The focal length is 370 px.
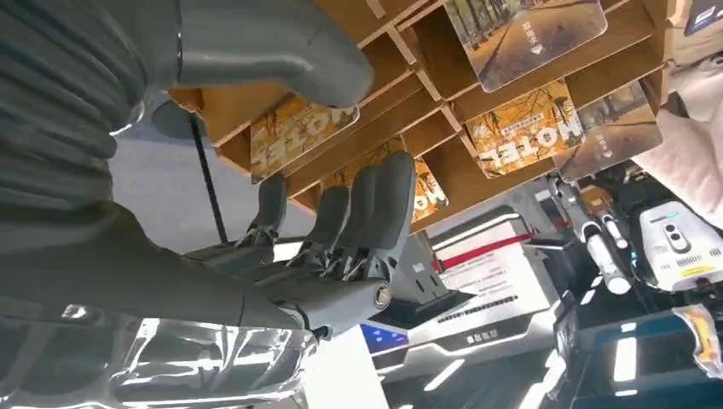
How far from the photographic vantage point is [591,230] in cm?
174.4

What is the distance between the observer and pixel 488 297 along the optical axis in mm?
6625

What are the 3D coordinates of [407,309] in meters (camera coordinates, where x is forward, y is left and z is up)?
(1.264, -0.157, -0.350)

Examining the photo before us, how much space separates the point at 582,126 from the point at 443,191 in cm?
9.2

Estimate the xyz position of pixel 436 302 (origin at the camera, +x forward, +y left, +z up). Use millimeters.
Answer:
(1289, -262, -333)

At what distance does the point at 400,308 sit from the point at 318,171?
1.120 metres

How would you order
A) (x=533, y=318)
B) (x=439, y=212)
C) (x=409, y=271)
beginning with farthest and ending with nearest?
(x=533, y=318), (x=409, y=271), (x=439, y=212)

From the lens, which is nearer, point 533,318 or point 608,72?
point 608,72

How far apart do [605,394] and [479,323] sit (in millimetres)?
3208

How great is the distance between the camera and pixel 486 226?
20.253 ft

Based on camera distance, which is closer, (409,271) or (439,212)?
(439,212)

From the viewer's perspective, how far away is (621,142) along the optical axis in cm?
21.6

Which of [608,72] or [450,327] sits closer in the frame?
[608,72]

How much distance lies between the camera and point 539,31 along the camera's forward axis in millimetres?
167

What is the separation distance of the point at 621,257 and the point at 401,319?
1.208 metres

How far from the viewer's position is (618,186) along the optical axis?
169.6cm

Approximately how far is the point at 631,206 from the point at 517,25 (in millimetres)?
1867

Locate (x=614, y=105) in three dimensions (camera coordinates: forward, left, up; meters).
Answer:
(0.211, -0.146, 0.059)

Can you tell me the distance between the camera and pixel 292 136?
0.523 ft

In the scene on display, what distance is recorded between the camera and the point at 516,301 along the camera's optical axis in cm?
640.7

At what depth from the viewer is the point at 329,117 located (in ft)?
0.489

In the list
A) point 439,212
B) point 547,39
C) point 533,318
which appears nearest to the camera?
point 547,39

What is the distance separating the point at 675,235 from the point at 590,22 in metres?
1.834
